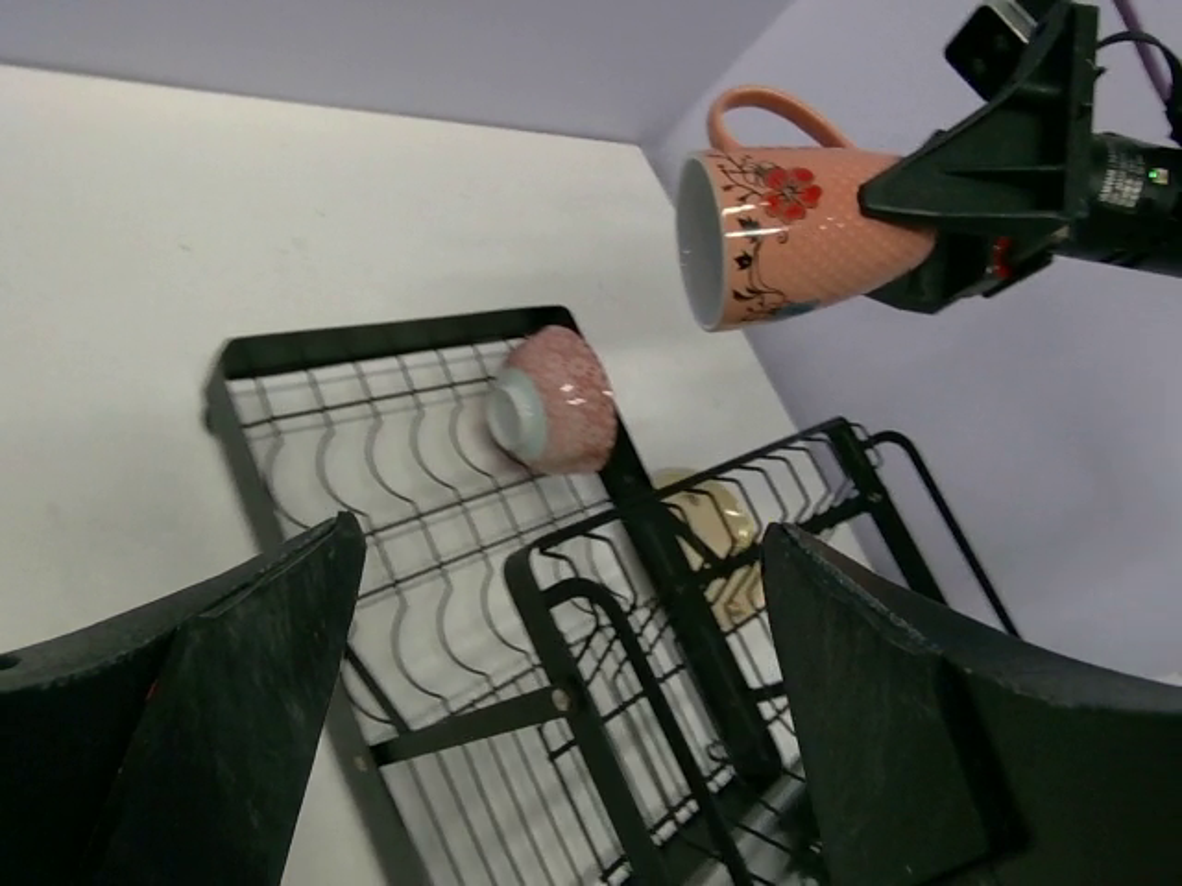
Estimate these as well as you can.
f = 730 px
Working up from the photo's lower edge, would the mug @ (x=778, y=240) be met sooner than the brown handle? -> Yes.
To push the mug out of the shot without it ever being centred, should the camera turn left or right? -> Left.
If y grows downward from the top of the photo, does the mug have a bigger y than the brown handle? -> Yes.
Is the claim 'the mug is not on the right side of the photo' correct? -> No.
